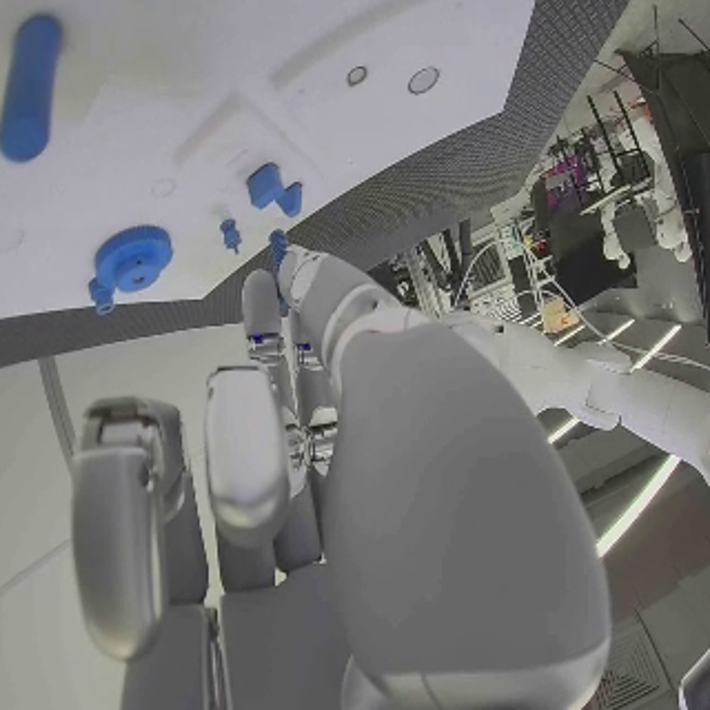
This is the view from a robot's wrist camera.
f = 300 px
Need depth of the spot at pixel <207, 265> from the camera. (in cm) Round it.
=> 30 cm
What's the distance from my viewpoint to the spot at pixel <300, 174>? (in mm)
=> 224 mm
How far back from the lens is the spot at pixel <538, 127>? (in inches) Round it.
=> 11 in
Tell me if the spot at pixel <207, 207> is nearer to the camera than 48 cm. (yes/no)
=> yes
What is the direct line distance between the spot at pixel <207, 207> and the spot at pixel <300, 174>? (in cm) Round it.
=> 8 cm
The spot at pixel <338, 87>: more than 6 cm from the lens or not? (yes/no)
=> yes
